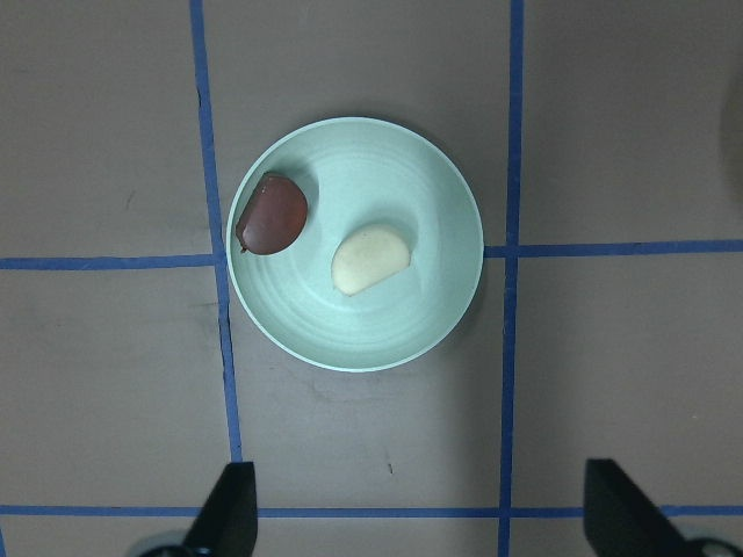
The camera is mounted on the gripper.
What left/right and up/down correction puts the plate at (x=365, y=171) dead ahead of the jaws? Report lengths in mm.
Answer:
left: 20 / up: 115
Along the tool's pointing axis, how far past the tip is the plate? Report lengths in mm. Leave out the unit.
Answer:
277
